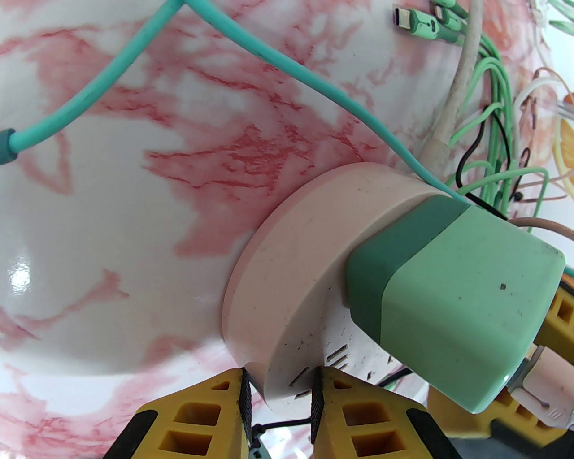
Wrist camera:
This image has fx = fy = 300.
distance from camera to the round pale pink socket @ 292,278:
74mm
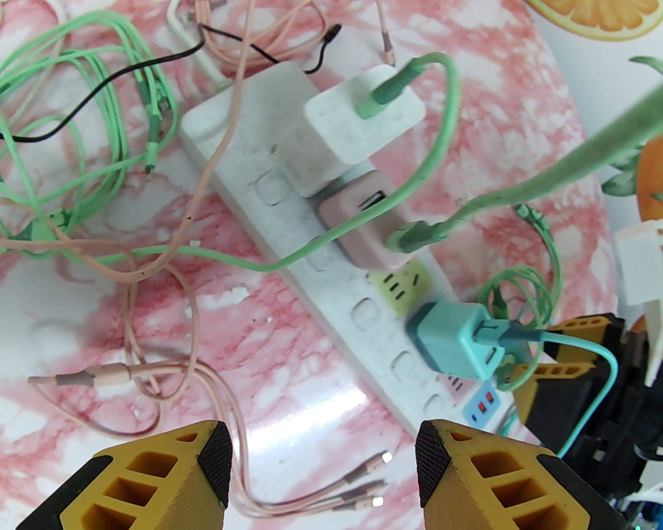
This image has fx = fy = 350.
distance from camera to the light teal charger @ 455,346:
166mm
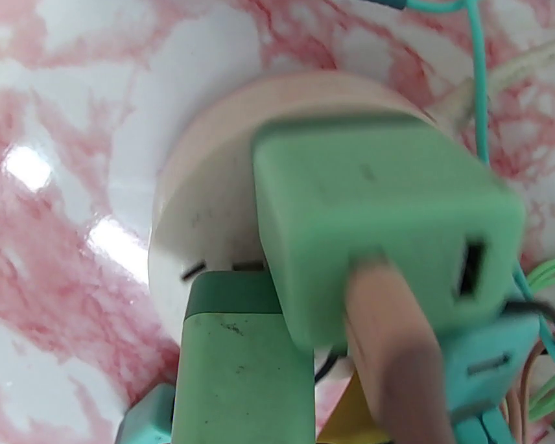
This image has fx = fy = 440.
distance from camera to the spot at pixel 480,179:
82mm
